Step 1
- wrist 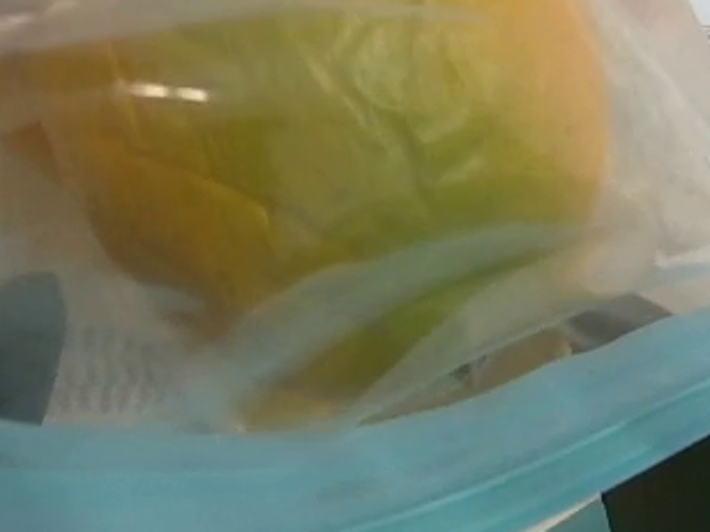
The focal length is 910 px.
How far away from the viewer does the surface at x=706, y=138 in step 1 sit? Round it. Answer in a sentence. Its depth is about 0.28 m.
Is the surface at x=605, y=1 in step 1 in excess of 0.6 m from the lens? No
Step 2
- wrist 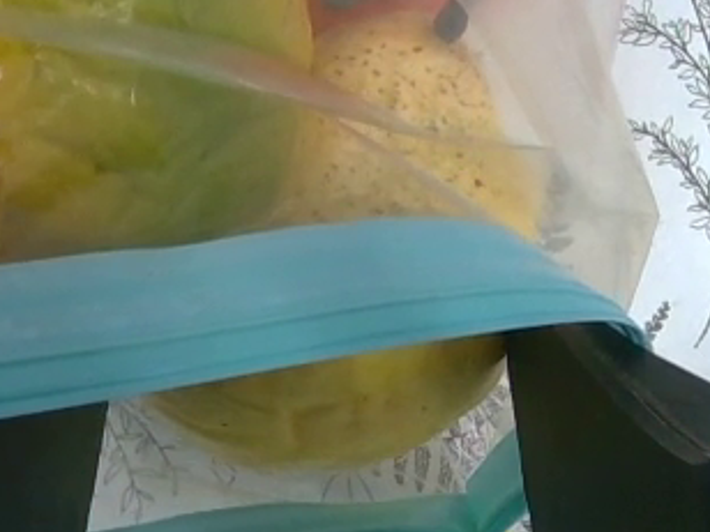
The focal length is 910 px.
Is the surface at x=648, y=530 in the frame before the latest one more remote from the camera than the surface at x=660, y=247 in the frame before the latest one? No
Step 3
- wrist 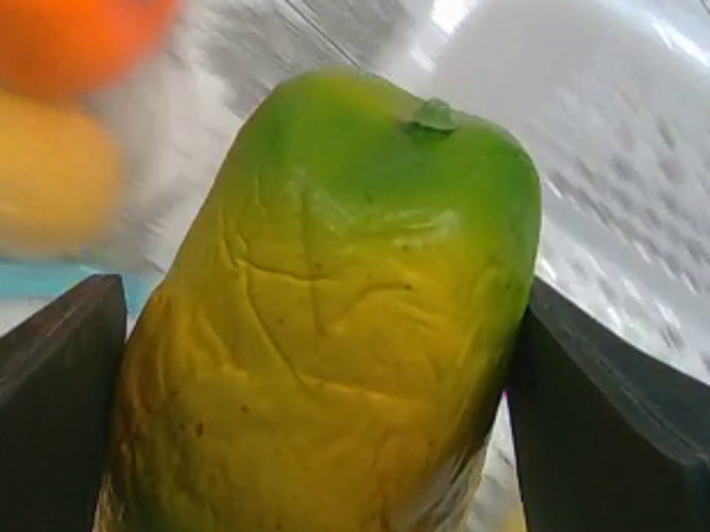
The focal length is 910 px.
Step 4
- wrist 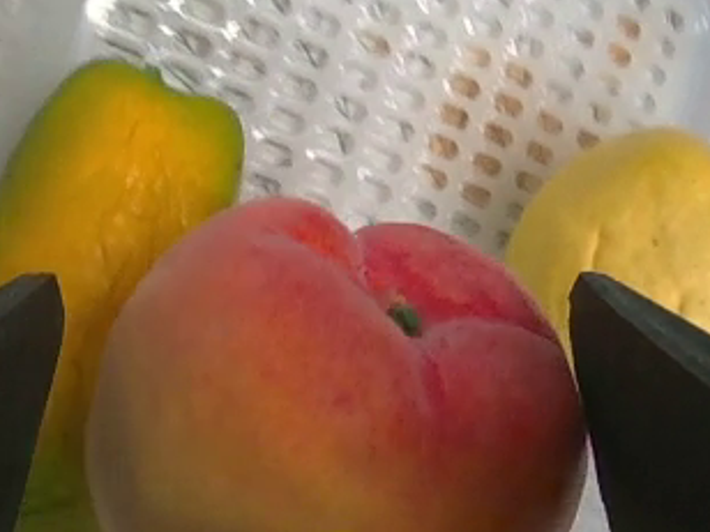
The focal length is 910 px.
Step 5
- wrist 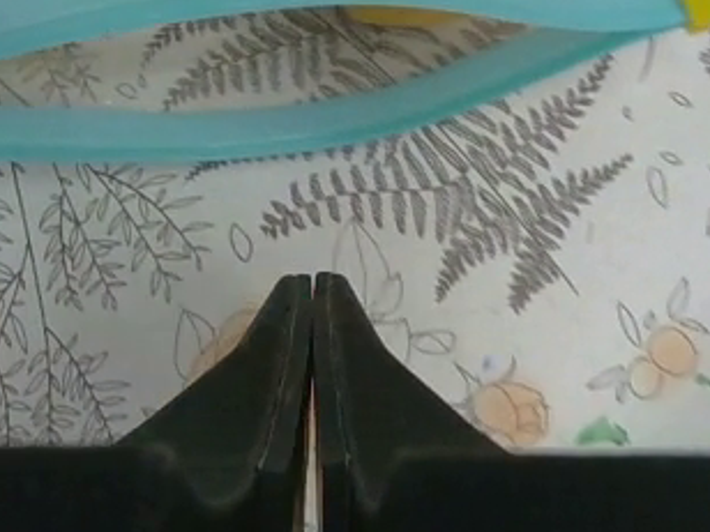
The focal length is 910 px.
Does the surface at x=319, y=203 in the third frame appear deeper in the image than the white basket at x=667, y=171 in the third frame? No
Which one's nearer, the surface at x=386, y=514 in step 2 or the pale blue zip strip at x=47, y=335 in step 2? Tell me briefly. Closer: the pale blue zip strip at x=47, y=335 in step 2
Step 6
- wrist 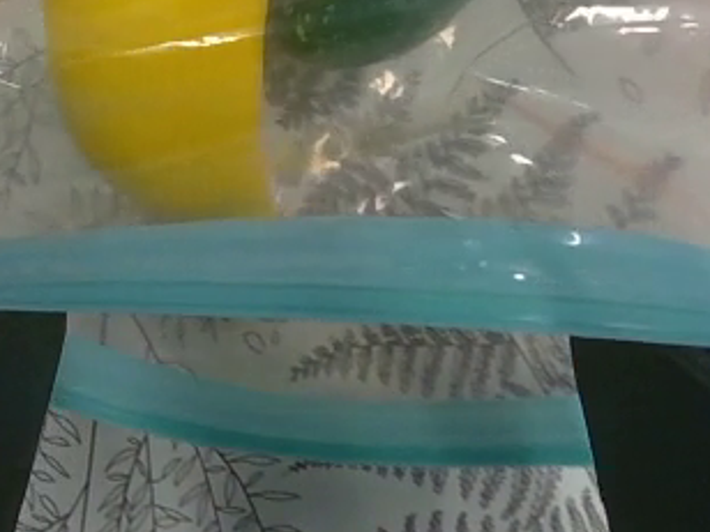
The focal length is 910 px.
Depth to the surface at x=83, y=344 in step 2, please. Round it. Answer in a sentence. It's about 0.09 m away.
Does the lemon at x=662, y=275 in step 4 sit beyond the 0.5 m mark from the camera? No
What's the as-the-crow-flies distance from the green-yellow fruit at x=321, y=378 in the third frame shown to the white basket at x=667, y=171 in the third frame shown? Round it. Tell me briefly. Around 0.21 m, point to point.
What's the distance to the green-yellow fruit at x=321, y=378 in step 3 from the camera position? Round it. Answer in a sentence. I'd estimate 0.12 m.
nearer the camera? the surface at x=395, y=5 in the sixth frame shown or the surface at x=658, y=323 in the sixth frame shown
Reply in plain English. Should be the surface at x=658, y=323 in the sixth frame shown.
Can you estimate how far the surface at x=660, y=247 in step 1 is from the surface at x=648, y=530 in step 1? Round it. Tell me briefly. About 0.17 m.
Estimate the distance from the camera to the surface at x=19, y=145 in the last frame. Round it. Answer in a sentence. That's 0.18 m.
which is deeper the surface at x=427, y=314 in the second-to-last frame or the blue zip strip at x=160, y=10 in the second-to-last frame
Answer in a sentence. The surface at x=427, y=314 in the second-to-last frame is further away.
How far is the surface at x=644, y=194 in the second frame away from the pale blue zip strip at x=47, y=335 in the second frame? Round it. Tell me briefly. Estimated: 0.15 m.
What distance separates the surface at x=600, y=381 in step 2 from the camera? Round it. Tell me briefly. Close to 0.10 m.
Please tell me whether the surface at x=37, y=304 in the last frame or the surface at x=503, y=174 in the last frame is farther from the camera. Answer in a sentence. My answer is the surface at x=503, y=174 in the last frame.
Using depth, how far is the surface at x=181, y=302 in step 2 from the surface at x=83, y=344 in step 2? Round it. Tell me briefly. Straight line: 0.01 m.
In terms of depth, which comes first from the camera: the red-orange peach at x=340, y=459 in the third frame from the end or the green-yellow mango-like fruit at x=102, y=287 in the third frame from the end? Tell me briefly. Looks like the red-orange peach.
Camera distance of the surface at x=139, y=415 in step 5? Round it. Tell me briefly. 0.22 m, roughly.
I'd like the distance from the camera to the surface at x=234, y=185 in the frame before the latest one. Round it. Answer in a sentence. The depth is 0.22 m.
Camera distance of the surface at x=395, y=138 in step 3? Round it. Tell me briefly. About 0.12 m from the camera.
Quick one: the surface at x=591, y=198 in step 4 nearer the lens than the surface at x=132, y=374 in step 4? No
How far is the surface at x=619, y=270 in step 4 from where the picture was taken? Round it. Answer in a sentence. It's about 0.22 m away.
